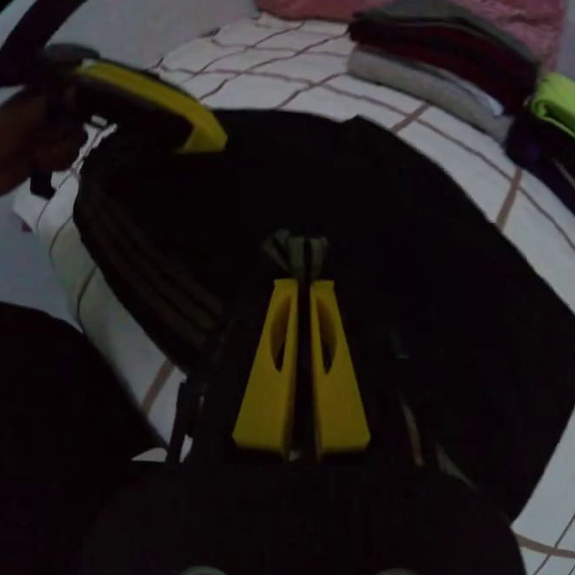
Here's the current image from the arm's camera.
[request] Range to point (130, 244)?
[reply] That's 21.6 centimetres.
[request] Camera-to-point (516, 242) range?
[reply] About 19.7 centimetres from the camera.
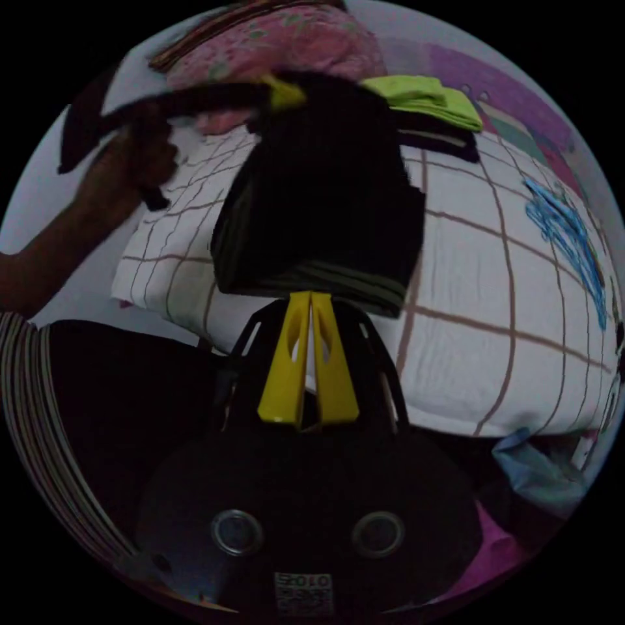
[request] Range to point (426, 231)?
[reply] That's 24.5 centimetres.
[request] Camera-to-point (156, 252) range?
[reply] About 46.8 centimetres from the camera.
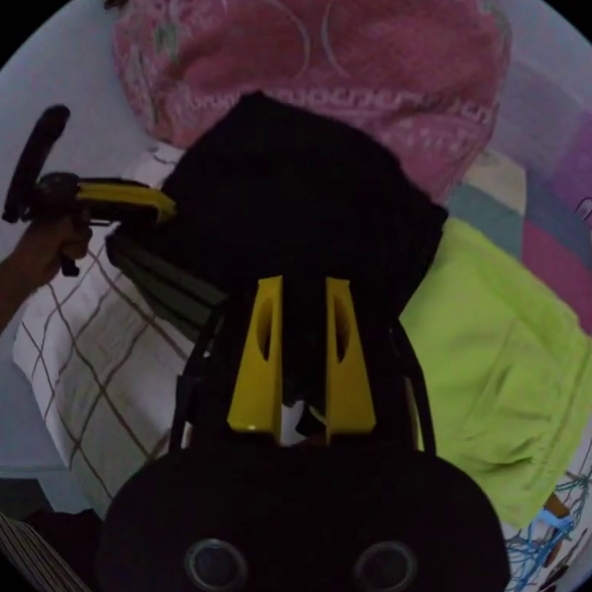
[request] Range to point (122, 306)?
[reply] That's 40.6 centimetres.
[request] Camera-to-point (494, 341) range?
[reply] About 14.6 centimetres from the camera.
